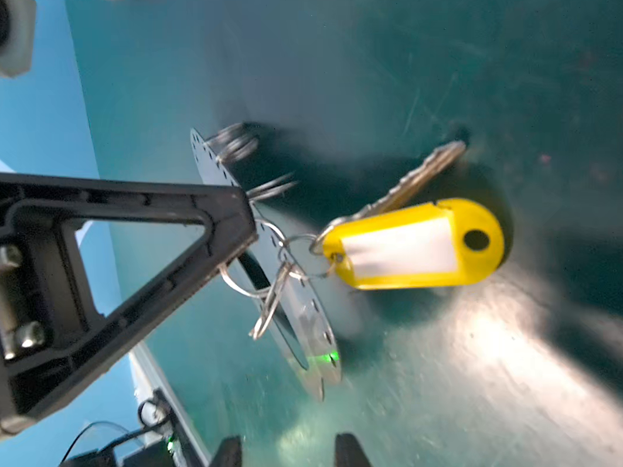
Input: I need the width of the plain white label.
Output: 1.3 cm
Input: Tell me the distance from the viewpoint to the plain white label.
Output: 10.8 cm
